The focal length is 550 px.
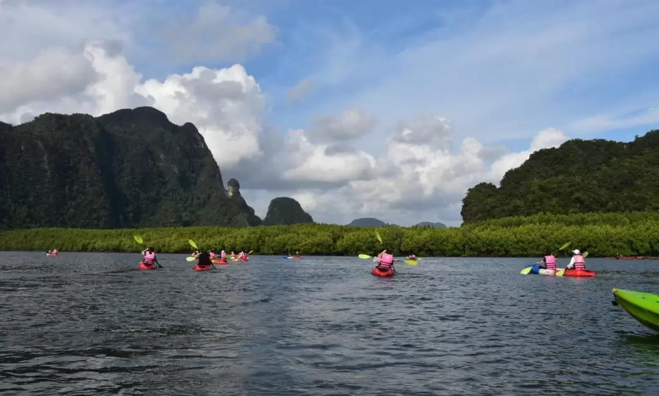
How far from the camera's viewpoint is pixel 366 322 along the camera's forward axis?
20.2 m

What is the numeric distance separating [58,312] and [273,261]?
49793 millimetres

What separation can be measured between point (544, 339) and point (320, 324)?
7.51 metres

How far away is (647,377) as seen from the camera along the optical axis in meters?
12.6

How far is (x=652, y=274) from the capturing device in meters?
45.6

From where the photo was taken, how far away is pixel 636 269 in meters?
53.5

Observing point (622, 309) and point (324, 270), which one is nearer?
point (622, 309)

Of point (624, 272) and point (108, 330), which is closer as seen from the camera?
point (108, 330)

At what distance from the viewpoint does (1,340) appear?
639 inches

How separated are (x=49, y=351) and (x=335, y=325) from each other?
29.7 feet

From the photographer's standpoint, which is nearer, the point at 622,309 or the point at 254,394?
the point at 254,394

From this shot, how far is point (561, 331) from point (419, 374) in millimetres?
8134

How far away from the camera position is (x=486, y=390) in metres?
11.6

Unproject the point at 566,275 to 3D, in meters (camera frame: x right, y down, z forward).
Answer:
(18.41, 6.00, 42.78)

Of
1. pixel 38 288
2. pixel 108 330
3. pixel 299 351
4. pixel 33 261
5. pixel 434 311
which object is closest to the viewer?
pixel 299 351

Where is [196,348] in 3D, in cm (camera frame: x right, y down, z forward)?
(-375, 423, 1548)

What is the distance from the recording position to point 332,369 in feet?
43.3

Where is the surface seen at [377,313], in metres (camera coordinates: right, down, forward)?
(1.97, 4.73, 22.62)

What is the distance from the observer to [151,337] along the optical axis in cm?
1716

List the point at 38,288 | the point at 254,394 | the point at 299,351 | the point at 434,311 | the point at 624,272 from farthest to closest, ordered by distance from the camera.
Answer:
the point at 624,272, the point at 38,288, the point at 434,311, the point at 299,351, the point at 254,394

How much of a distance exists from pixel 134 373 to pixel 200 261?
3559 cm

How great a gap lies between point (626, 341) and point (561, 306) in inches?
335

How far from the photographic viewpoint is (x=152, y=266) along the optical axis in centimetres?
4872
